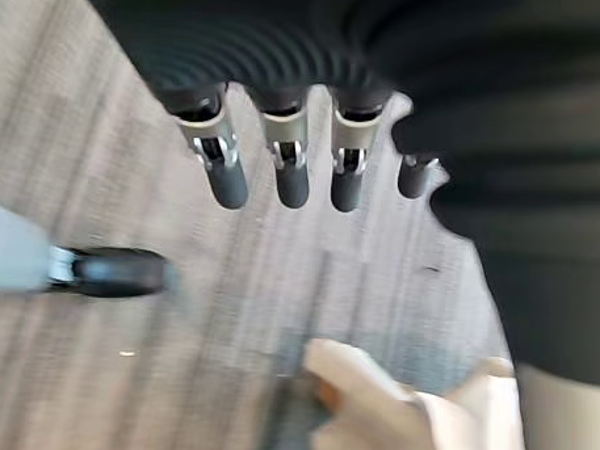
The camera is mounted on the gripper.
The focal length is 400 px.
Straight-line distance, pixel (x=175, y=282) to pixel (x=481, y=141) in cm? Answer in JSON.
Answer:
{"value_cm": 61.3}
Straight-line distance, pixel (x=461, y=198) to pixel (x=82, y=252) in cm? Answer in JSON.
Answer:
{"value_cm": 55.5}
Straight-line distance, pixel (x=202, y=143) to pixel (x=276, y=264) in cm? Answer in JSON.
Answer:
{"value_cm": 52.9}
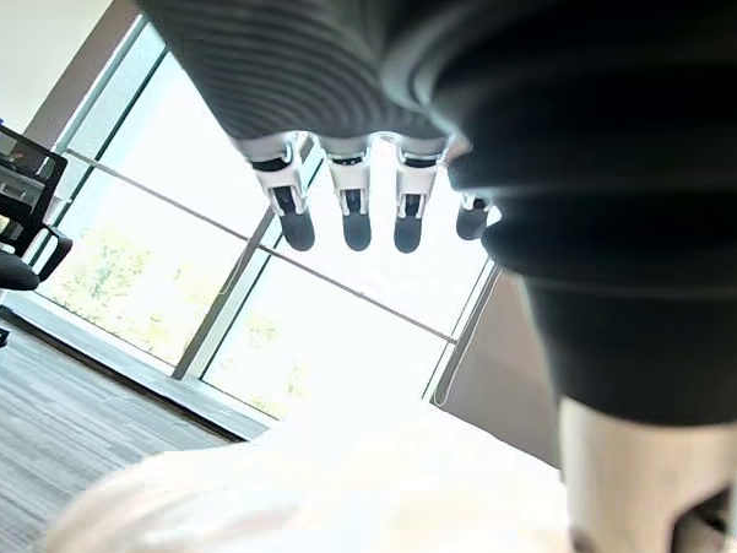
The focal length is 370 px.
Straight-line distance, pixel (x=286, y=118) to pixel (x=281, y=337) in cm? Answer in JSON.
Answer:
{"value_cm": 228.7}
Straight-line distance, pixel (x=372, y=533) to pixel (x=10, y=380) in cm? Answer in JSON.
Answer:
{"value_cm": 183.5}
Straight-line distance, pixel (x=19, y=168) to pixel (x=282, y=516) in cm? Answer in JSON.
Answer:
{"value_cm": 210.6}
